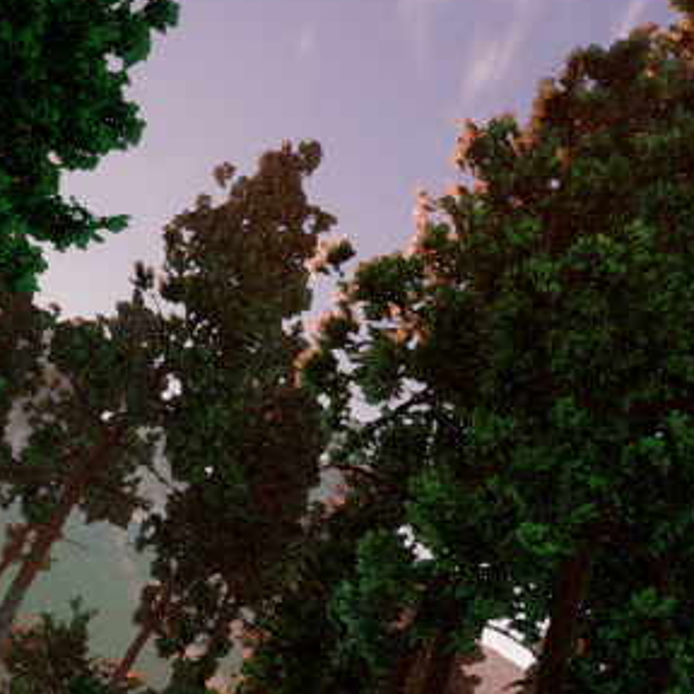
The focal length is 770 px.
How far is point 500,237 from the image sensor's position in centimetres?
2399

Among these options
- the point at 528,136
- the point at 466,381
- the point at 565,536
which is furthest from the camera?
the point at 528,136

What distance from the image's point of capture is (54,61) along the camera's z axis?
671 inches

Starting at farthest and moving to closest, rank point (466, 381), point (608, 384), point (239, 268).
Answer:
point (239, 268)
point (466, 381)
point (608, 384)

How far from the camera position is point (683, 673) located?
44.7 feet

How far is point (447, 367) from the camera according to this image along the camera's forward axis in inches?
801

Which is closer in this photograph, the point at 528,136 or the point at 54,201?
the point at 54,201

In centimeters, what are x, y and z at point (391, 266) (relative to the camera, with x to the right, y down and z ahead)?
(105, -179, 1973)

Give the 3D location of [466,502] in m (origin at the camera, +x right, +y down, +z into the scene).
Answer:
(2.73, 3.70, 17.59)

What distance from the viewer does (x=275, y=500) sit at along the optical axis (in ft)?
164

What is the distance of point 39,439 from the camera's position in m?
44.9

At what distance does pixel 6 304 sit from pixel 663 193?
152 feet

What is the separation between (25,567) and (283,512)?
53.5 feet

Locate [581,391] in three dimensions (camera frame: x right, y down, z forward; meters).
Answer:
(6.18, 1.36, 20.78)

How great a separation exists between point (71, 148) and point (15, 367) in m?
35.7

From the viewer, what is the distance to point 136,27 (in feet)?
61.1

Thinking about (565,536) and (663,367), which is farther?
(663,367)

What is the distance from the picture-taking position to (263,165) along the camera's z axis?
51.0 m

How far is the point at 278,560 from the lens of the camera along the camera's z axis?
1706 inches

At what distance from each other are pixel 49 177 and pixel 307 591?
34289 millimetres

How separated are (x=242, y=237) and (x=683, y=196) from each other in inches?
1153

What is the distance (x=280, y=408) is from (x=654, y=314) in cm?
3653
